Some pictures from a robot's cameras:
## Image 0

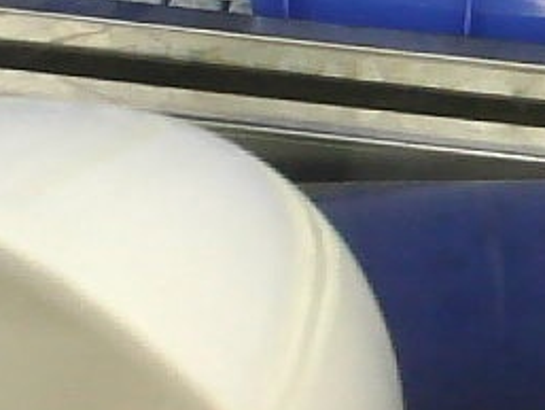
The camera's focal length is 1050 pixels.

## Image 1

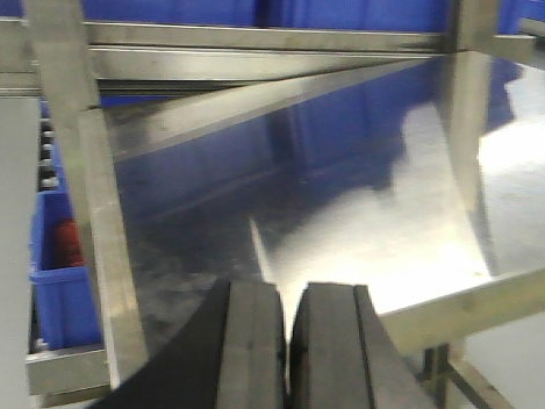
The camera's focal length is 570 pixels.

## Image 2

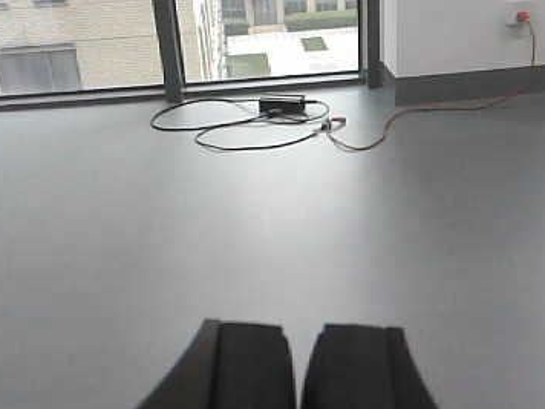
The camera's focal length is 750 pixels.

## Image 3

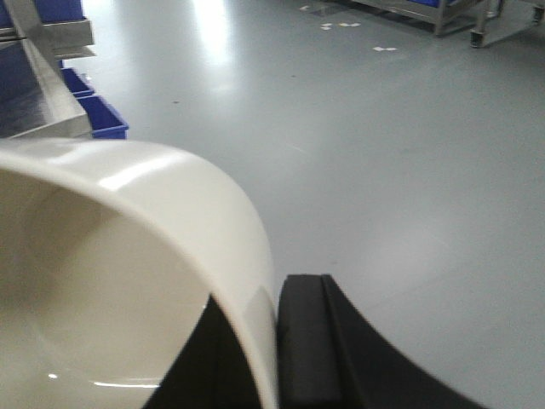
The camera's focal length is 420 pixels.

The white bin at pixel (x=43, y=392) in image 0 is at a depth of 15.5 centimeters.
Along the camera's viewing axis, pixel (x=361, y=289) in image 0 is 12.0 centimeters out.
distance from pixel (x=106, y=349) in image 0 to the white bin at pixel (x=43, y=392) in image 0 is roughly 1.4 centimeters
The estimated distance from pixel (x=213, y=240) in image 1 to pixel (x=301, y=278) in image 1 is 7.9 centimeters.
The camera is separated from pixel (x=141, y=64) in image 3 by 283.8 centimeters.
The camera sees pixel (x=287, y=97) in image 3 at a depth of 234.4 centimeters.
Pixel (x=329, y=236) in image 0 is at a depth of 12.6 centimeters.
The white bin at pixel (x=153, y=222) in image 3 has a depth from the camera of 8.6 centimeters.
